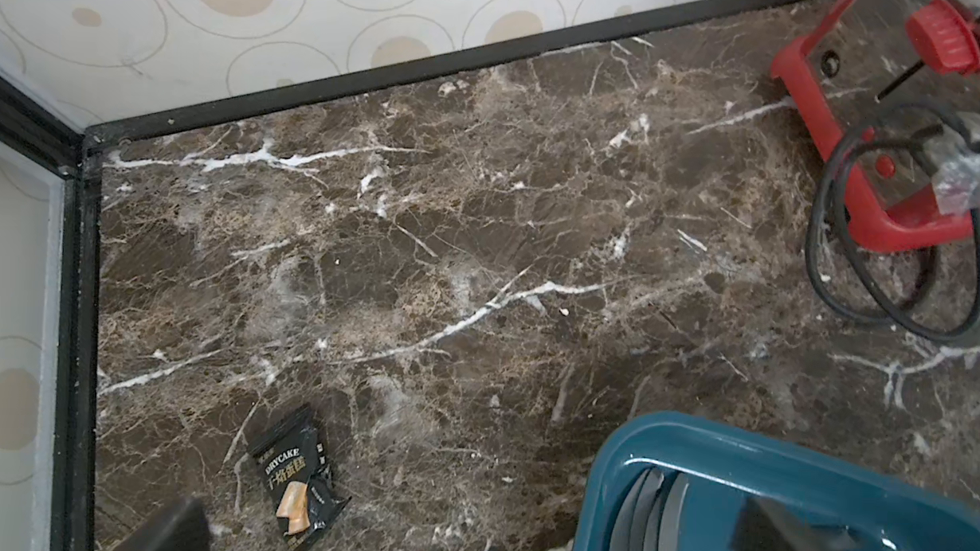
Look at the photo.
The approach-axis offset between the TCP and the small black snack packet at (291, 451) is 19.7 centimeters.
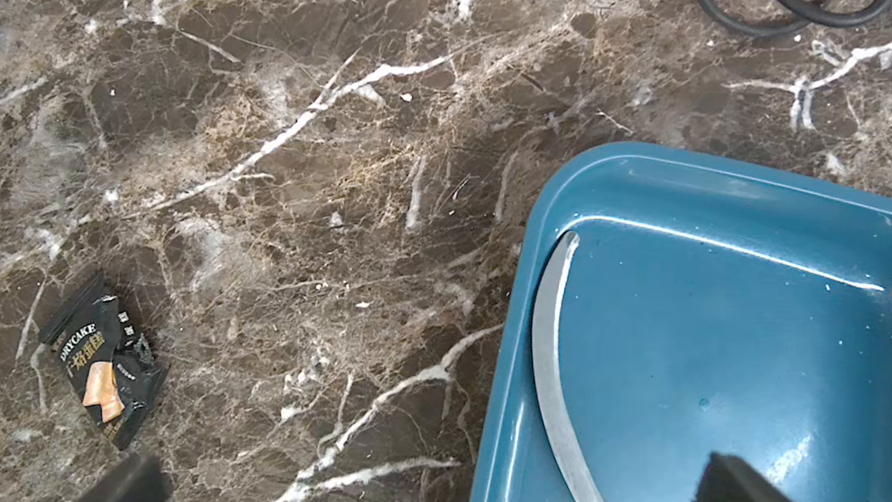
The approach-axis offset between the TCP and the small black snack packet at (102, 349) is 16.0 centimeters.
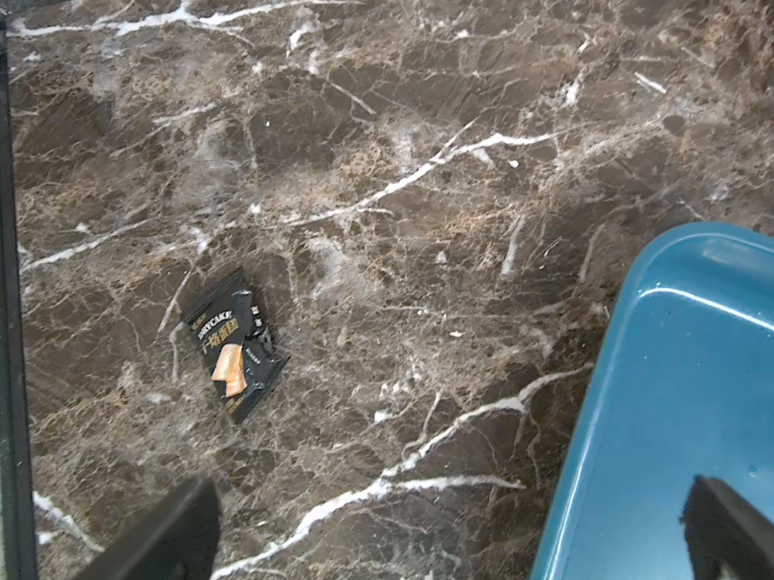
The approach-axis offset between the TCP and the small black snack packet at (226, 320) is 18.4 centimeters.
